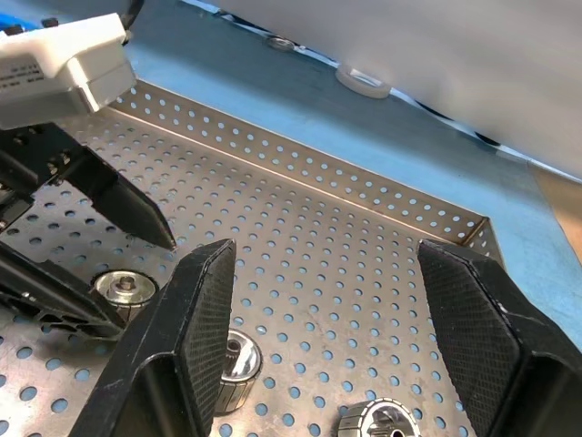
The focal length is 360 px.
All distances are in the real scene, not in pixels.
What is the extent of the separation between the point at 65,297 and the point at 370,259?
21.6 cm

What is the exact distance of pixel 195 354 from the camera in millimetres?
67

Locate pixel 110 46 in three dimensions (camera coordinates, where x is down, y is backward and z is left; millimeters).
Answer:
(-58, -119, 60)

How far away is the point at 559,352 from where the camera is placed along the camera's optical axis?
0.191 feet

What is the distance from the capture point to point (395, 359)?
0.232 metres

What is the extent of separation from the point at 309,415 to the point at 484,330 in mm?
147

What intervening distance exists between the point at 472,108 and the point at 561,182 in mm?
183

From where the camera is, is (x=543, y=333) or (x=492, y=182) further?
(x=492, y=182)

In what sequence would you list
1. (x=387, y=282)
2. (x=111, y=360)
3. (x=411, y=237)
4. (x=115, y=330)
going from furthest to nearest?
(x=411, y=237) > (x=387, y=282) > (x=115, y=330) > (x=111, y=360)

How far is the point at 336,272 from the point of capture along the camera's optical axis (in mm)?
272

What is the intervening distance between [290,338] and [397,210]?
0.180 m

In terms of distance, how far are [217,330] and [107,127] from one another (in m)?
0.297

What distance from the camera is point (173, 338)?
62 mm

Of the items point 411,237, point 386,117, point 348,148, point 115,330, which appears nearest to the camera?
point 115,330

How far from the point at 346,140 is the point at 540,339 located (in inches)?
15.75

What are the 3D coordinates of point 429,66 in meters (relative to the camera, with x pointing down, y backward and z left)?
(-0.243, -0.562, -0.221)

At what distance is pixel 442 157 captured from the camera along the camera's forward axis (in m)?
0.498

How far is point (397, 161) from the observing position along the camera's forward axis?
1.451 ft

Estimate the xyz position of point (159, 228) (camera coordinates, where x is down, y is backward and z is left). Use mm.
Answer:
(5, -221, 80)

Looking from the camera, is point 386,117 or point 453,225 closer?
point 453,225

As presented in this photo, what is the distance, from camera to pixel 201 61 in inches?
19.01

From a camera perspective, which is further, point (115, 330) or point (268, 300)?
point (268, 300)

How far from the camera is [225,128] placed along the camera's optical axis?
0.332 meters
